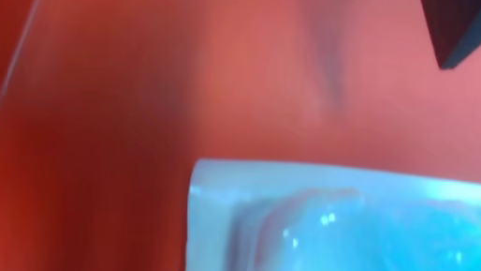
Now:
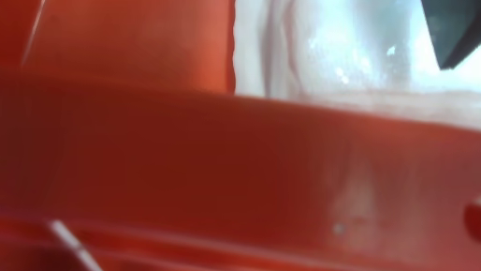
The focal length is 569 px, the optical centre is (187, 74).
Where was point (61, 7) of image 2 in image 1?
out of view
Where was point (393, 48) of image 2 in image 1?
out of view
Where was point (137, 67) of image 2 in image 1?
out of view
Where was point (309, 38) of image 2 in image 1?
out of view
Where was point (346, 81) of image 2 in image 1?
out of view
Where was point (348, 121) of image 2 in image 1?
out of view
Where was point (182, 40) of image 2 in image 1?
out of view
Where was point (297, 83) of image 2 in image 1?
out of view
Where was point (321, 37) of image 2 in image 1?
out of view
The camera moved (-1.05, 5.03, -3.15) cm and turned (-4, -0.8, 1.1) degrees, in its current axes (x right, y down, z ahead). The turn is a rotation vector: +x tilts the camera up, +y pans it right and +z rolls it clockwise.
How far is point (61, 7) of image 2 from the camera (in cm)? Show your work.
Match in image 1: out of view, so can't triangulate
Depth ≈ 15.3 cm
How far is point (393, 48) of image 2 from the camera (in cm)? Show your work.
Match in image 1: out of view, so can't triangulate
Depth ≈ 11.4 cm
